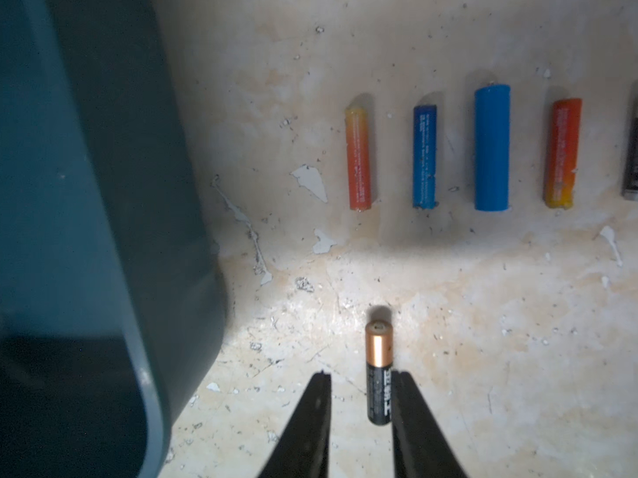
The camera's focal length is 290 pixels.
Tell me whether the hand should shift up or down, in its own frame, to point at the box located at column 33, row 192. up
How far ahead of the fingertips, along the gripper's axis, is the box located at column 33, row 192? 7.7 centimeters
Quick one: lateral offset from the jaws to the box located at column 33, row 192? left 16.2 centimeters
